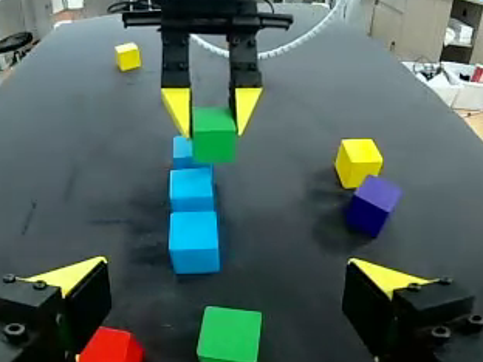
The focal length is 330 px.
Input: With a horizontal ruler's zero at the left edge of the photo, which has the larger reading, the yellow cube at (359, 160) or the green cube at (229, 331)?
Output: The yellow cube.
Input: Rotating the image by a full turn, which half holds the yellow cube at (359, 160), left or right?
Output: Right.
